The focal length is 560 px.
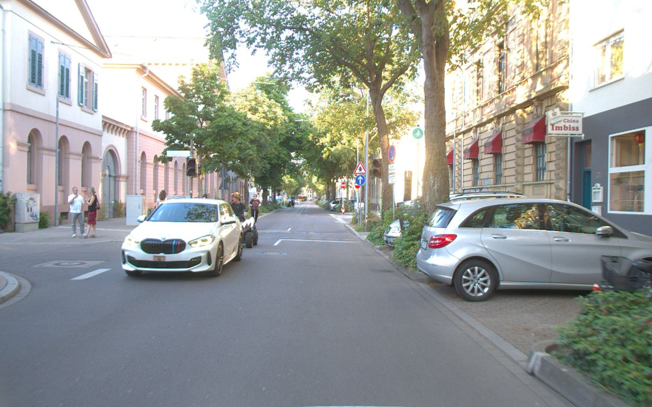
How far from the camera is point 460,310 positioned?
26.7 ft

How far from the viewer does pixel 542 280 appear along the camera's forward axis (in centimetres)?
878

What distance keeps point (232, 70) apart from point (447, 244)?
13.6 metres

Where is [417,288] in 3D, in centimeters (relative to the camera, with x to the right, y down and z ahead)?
(164, 146, 1010)

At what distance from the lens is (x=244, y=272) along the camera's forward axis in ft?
37.0

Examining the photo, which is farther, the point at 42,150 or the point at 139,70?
the point at 139,70

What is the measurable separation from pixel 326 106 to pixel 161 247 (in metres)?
29.2

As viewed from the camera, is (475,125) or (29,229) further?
(475,125)

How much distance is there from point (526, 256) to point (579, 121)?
11019mm

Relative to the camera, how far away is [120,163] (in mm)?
34508

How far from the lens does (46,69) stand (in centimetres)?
2394

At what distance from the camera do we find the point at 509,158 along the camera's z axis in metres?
24.7

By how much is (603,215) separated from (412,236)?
14.7ft

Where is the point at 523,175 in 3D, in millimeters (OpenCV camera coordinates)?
(8008, -1074, 22728)

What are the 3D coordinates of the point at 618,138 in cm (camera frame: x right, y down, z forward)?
(856, -181, 1635)

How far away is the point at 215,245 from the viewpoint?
1061cm

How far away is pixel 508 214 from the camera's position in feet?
29.3

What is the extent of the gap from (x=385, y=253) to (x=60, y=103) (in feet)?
56.3

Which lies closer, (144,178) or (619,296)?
(619,296)

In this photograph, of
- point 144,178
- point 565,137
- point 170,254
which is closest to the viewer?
point 170,254

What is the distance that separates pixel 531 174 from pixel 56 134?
2031 cm

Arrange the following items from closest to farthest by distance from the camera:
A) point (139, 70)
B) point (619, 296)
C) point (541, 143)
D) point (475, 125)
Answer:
point (619, 296)
point (541, 143)
point (475, 125)
point (139, 70)

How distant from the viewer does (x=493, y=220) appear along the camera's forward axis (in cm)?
887
